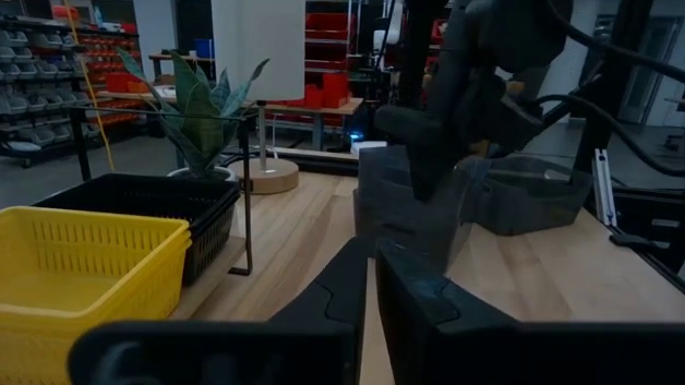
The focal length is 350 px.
Give the depth of pixel (x=415, y=305) relative to the camera.
A: 31 millimeters B: 69 millimeters
B: 69 millimeters
Give an estimate of the distance between pixel (x=299, y=225) and pixel (x=202, y=120).
A: 205 millimeters B: 417 millimeters C: 846 millimeters
A: 205 millimeters
Which of pixel (x=334, y=300) or pixel (x=592, y=286) is the shorter distance from the camera?
A: pixel (x=334, y=300) B: pixel (x=592, y=286)
A: pixel (x=334, y=300)
Would you say pixel (x=221, y=269) or pixel (x=299, y=225) is farther from the camera?
A: pixel (x=299, y=225) B: pixel (x=221, y=269)
A: pixel (x=299, y=225)
In this image, which is closer: pixel (x=202, y=120) or pixel (x=449, y=200)?
A: pixel (x=449, y=200) B: pixel (x=202, y=120)
A: pixel (x=449, y=200)
